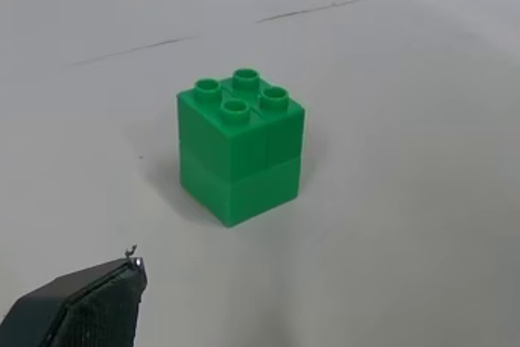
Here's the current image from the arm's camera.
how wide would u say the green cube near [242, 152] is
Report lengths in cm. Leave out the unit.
4.2
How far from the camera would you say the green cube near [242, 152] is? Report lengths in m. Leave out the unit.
0.186
